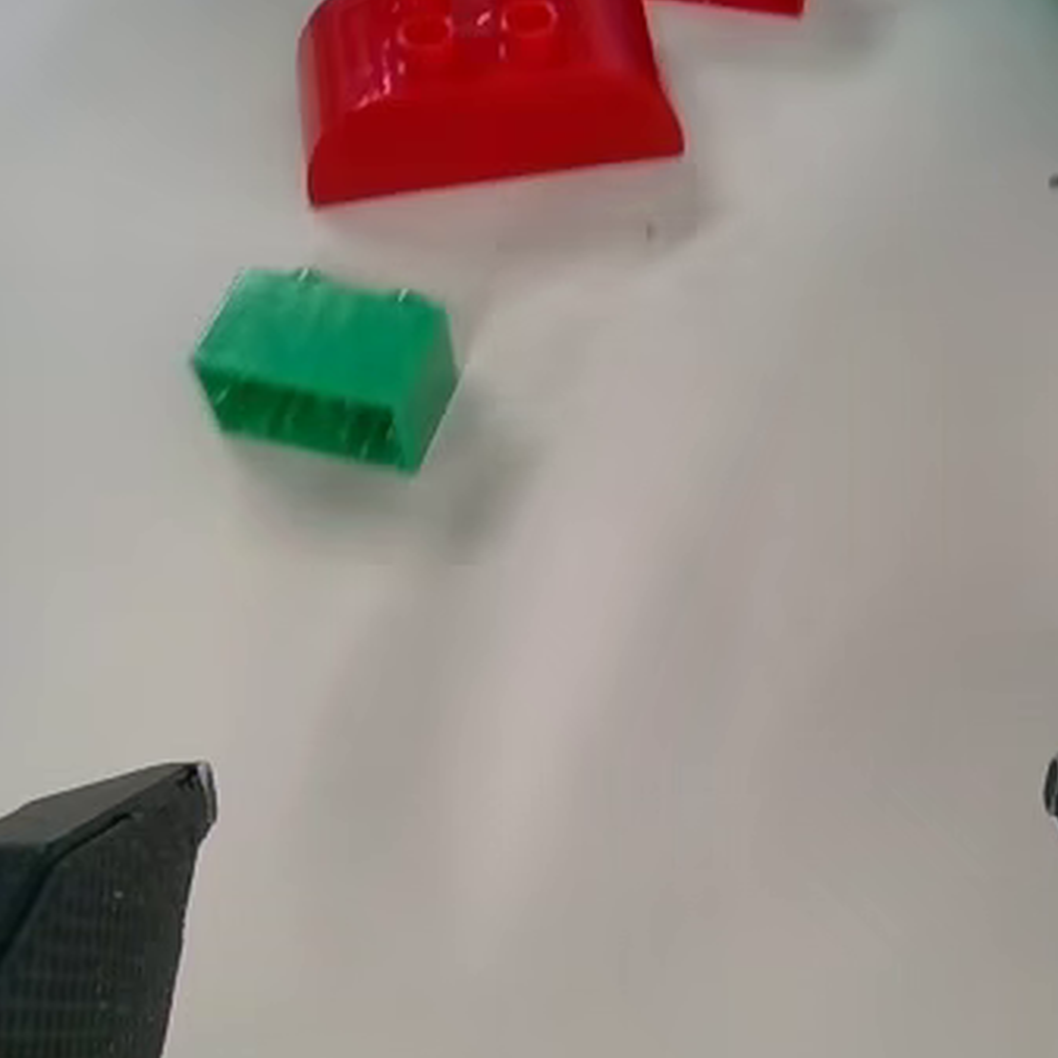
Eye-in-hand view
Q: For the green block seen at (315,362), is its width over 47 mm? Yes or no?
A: no
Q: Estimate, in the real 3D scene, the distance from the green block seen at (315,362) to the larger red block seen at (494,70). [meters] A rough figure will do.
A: About 0.06 m.
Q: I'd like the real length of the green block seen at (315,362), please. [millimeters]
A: Maybe 35 mm.
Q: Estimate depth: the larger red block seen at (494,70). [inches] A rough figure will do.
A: About 8 in from the camera.
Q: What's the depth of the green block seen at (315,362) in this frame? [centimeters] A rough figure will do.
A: 17 cm, roughly.
